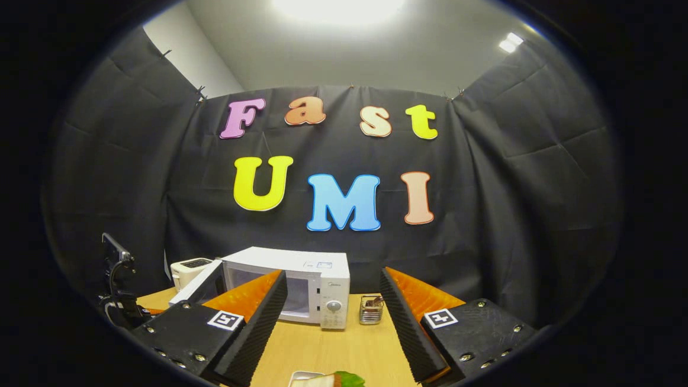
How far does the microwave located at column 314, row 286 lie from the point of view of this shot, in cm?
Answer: I'd estimate 47.2 centimeters.
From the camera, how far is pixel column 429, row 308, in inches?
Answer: Maybe 3.3 inches.
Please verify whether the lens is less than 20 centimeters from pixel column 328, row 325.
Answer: no
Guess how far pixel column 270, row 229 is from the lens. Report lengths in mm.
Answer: 853 millimeters, roughly.
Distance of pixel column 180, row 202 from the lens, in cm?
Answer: Maybe 78.0 centimeters.
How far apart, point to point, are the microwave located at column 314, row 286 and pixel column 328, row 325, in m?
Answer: roughly 0.159 meters
